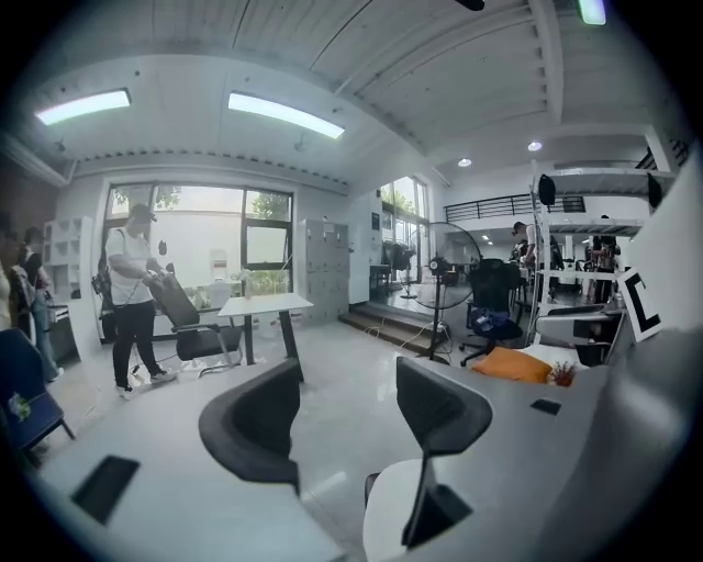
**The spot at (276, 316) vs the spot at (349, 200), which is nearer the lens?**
the spot at (276, 316)

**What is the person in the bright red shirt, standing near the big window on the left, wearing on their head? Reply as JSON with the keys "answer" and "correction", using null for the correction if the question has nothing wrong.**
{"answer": "a cap", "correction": "The person's shirt is white, not bright red."}

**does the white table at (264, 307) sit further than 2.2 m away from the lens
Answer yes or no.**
no

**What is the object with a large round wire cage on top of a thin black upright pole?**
A standing fan

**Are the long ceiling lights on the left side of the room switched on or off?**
Switched on

